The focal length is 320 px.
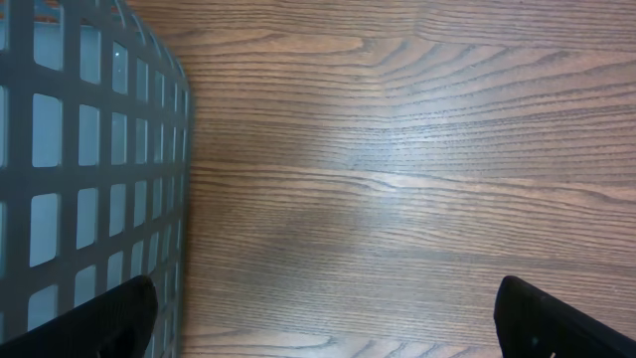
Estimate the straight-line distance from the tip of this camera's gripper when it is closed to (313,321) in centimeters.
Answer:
24.5

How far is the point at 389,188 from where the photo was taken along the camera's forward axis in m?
0.306

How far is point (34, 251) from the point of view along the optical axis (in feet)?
0.384

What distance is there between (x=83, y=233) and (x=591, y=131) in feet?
1.295

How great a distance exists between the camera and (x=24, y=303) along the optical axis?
0.374 ft

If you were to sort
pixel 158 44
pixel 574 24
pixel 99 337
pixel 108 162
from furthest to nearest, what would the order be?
pixel 574 24, pixel 158 44, pixel 108 162, pixel 99 337

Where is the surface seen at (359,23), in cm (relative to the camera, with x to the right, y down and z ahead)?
(3.7, -14.6, 29.9)

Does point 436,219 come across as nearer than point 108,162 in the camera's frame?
No

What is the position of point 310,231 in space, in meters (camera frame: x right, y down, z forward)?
(-0.009, 0.049, 0.311)

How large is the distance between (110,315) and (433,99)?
293 mm

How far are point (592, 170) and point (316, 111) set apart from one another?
0.264m

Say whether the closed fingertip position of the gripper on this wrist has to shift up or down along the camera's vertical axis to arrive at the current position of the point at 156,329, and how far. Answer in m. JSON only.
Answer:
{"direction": "down", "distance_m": 0.077}

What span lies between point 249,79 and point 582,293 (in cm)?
37.7

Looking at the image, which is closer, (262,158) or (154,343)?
(154,343)

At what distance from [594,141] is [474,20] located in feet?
0.520

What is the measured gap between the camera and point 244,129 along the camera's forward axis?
1.012ft

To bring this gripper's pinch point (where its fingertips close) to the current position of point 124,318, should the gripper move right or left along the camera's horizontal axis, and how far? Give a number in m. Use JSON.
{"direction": "left", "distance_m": 0.048}

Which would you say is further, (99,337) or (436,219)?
(436,219)

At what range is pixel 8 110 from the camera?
104mm

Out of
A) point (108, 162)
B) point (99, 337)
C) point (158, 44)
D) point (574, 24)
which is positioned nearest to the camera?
point (99, 337)

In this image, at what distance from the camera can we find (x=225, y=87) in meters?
0.307

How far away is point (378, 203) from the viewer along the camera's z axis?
12.10 inches

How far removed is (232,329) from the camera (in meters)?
0.321

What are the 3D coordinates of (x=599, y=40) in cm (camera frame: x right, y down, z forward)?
(25.5, -12.8, 29.1)

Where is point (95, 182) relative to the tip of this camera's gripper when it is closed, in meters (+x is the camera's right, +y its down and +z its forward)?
(-0.104, -0.033, 0.054)

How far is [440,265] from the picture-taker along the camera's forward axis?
0.308 m

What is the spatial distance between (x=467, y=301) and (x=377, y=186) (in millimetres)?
142
